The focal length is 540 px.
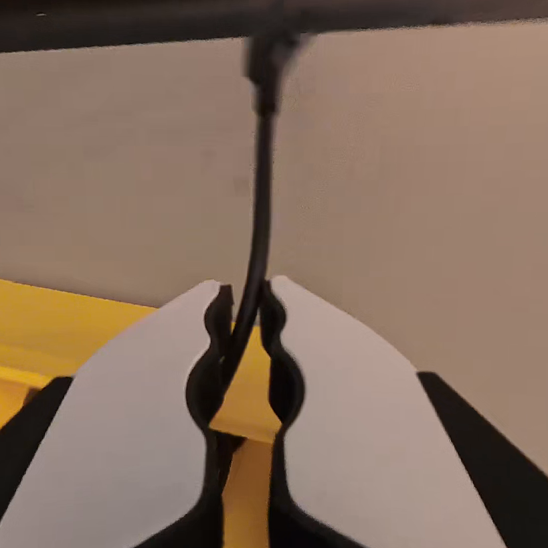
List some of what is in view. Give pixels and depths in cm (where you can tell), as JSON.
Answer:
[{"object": "black usb cable", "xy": [259, 215]}, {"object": "small plug", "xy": [267, 63], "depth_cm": 21.2}]

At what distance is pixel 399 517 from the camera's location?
2.72 inches

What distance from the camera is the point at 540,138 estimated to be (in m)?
0.205

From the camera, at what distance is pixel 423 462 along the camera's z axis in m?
0.077

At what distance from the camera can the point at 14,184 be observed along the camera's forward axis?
0.810 ft

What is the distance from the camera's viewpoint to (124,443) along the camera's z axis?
0.079 metres

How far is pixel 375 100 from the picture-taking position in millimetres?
212

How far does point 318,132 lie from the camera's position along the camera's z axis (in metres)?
0.219
